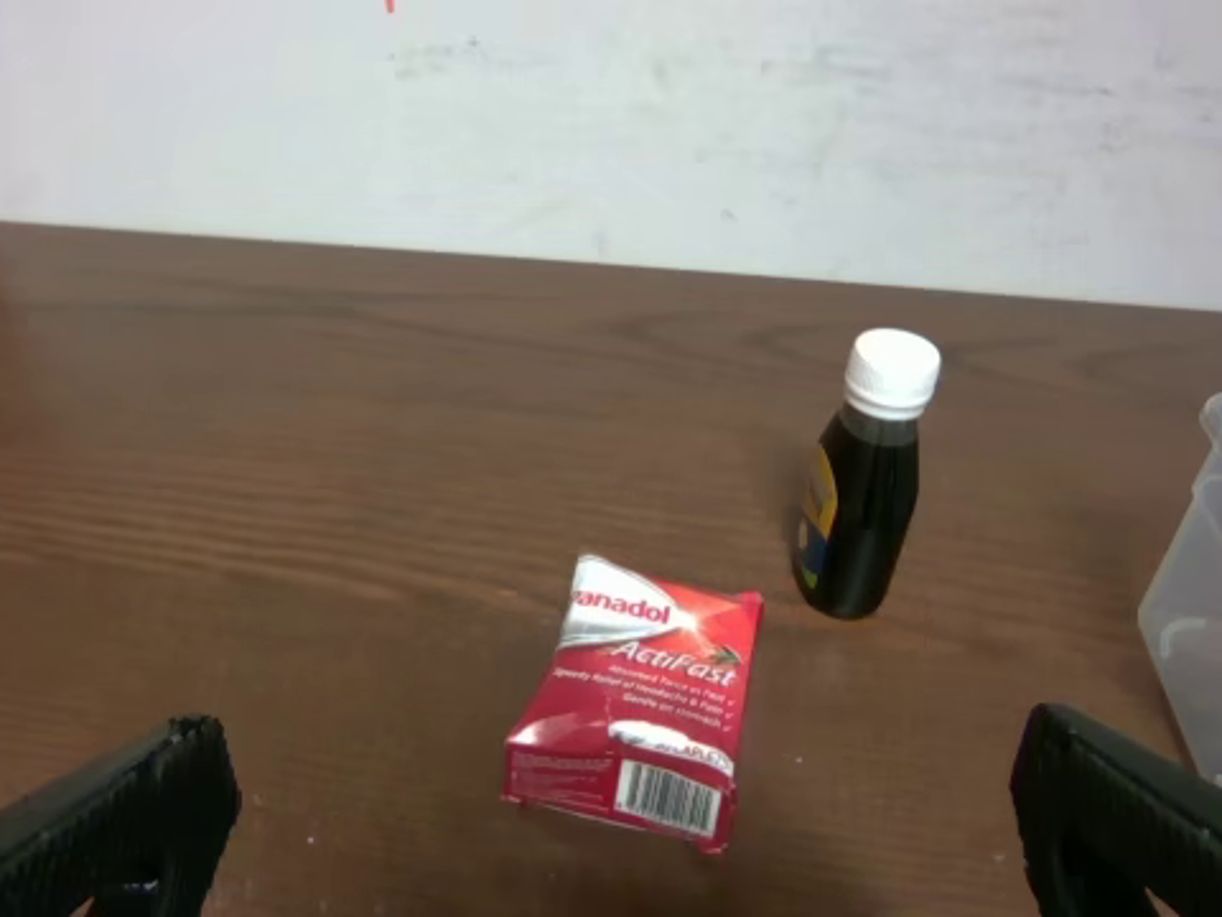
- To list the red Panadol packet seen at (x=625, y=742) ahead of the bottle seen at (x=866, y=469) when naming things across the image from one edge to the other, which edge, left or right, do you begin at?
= left
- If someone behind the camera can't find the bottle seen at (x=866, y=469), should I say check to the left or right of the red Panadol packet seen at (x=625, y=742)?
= right
